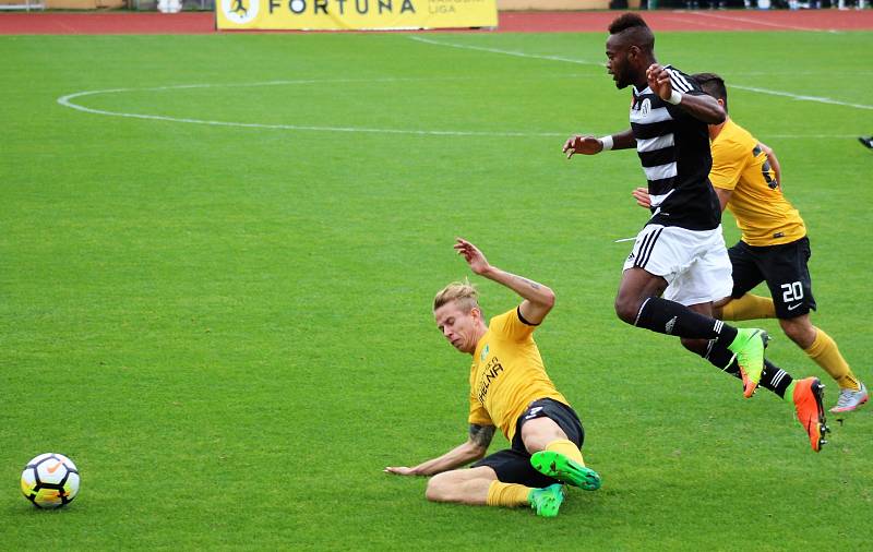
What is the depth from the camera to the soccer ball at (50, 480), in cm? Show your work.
Edge pixels: (19, 480), (80, 480)
Actual span across the view ~ 28.7 cm
Apparent span = 80 - 19 = 61 px
Focal length ~ 2580 px
Depth = focal length * actual span / apparent span = 2580 * 28.7 / 61 = 1213.9 cm
